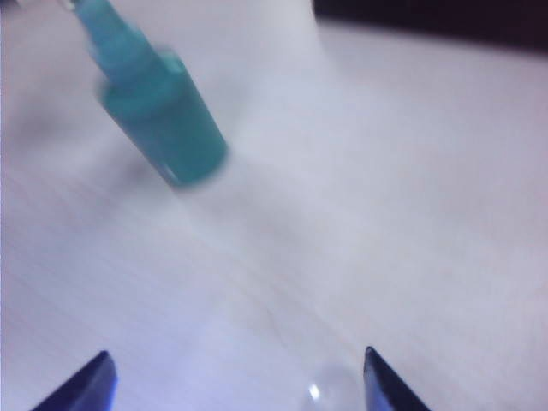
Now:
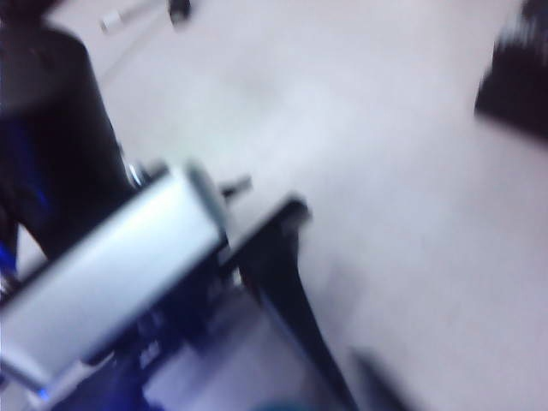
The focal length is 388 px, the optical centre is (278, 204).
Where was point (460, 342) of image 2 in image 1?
[311, 151]
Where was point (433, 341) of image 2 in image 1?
[291, 156]
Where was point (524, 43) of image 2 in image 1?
out of view
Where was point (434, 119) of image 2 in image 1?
[280, 14]
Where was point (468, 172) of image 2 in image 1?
[308, 43]
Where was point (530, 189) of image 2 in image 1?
[353, 44]
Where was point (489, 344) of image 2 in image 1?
[332, 147]
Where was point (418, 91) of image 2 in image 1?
out of view
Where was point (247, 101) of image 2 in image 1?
hidden
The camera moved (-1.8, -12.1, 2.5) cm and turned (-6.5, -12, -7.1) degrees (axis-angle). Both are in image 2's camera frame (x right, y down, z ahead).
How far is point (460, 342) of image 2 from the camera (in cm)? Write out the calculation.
Same point in image 1: (311, 151)
Lens distortion: small
With the camera's turn undone = (311, 151) rotated by (6.5, 12, 7.1) degrees = (407, 112)
Parallax in y = 112 - 342 = -230 px
Pixels from centre = 112 - 204 = -92 px
Depth = (focal length × move down - pixels from centre × move ahead) / parallax = (388 × (-12.1) - (-92) × 2.5) / (-230) = (-4694.8 - (-230)) / (-230) = -4464.8 / (-230) = 19.4 cm
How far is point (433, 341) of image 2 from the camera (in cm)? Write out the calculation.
Same point in image 1: (291, 156)
Lens distortion: small
With the camera's turn undone = (291, 156) rotated by (6.5, 12, 7.1) degrees = (384, 115)
Parallax in y = 115 - 341 = -226 px
Pixels from centre = 115 - 204 = -89 px
Depth = (focal length × move down - pixels from centre × move ahead) / parallax = (388 × (-12.1) - (-89) × 2.5) / (-226) = (-4694.8 - (-222.5)) / (-226) = -4472.3 / (-226) = 19.8 cm
